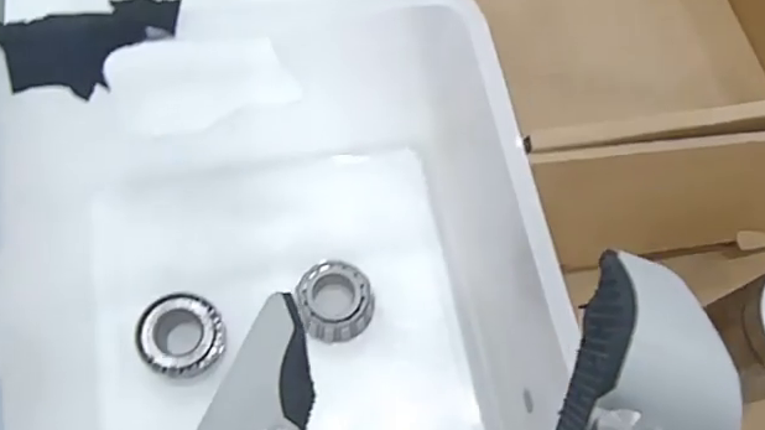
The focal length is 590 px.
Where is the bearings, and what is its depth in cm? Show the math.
Pixel: (182, 333)
Edges: (136, 336), (224, 336)
Span in pixels = 224 - 136 = 88 px
Real span: about 3.7 cm
Depth = focal length * real span / span in pixels = 590 * 3.7 / 88 = 24.8 cm
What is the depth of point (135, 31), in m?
0.21
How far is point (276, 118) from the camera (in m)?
0.28
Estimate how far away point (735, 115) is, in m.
0.26
